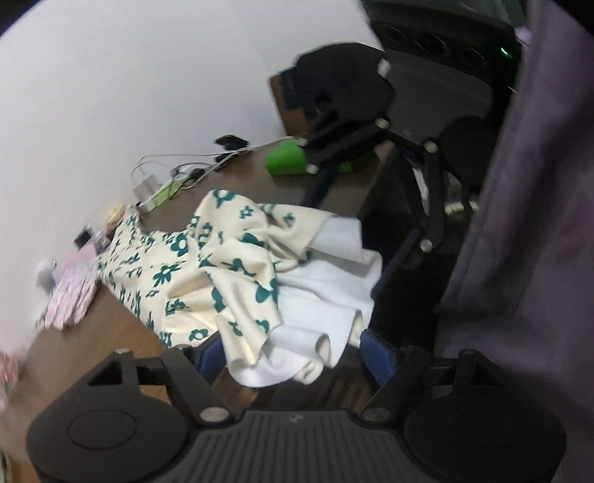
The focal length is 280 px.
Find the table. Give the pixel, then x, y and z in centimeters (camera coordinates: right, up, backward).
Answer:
(92,334), at (-27.7, -8.8, -28.6)

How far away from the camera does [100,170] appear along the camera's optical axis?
2.113 ft

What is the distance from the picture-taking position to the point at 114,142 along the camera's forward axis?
2.184ft

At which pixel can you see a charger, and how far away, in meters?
[148,186], 0.696 meters

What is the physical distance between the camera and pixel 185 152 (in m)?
0.870

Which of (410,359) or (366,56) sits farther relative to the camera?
(366,56)

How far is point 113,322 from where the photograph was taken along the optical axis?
28.0cm

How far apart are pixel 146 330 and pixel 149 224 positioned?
0.429m

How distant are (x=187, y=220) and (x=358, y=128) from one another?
35.0 cm

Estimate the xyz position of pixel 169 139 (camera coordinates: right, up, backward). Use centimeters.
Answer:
(-45.6, 45.2, -81.5)

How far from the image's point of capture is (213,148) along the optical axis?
0.954 m

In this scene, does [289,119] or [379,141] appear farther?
[289,119]

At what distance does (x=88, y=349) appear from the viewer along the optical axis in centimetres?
26.5

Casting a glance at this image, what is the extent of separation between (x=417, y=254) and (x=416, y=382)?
80mm

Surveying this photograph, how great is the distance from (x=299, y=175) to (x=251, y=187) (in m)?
0.087

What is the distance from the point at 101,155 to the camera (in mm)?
638

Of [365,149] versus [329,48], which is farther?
[329,48]

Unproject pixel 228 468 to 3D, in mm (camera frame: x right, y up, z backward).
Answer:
(-14, -39, -43)

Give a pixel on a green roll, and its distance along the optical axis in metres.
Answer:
(289,160), 0.349 metres

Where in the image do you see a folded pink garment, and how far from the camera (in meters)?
[70,297], 0.381 meters

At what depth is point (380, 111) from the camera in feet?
0.490
